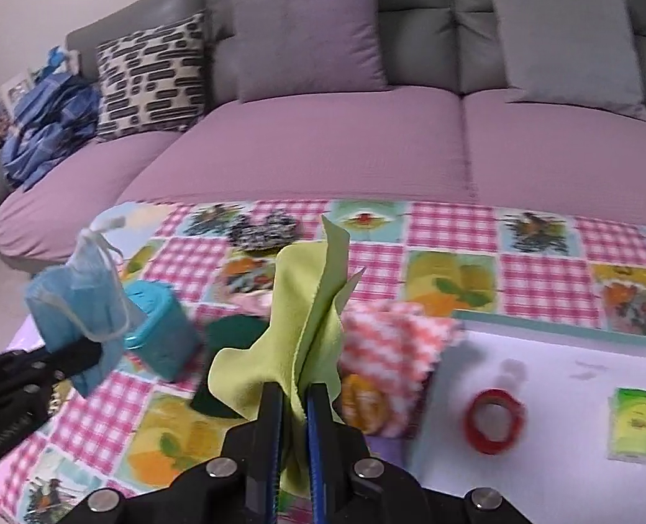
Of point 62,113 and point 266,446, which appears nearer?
point 266,446

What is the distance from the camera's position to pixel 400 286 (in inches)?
17.52

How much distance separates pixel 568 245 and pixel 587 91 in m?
0.567

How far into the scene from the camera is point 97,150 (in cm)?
107.2

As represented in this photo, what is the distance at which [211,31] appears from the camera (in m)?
1.108

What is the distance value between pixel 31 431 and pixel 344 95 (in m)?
0.964

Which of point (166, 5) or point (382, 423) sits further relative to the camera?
point (166, 5)

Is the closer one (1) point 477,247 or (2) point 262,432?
(2) point 262,432

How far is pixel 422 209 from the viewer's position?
21.08 inches

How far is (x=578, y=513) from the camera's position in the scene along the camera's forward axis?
0.214m

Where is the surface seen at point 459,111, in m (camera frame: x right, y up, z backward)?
(0.355, 0.390, -0.885)

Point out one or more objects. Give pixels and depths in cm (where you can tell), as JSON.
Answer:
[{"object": "pink-and-white checked cloth", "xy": [396, 333], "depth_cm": 30.9}, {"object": "yellow-green cloth", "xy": [299, 327], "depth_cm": 13.6}, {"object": "pink checked tablecloth", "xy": [531, 284], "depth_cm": 40.8}, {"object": "green packet", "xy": [632, 423]}, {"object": "white tray", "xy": [592, 476], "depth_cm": 23.3}, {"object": "dark green sponge", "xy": [236, 339]}]

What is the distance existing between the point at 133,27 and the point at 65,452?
148.0cm

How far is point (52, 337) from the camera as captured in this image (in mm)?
173

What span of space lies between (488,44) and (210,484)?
1125 millimetres

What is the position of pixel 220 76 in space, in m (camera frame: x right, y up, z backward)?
(-0.314, 0.604, -1.096)

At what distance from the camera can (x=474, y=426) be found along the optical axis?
0.291 meters

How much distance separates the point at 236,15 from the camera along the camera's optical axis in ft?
2.886
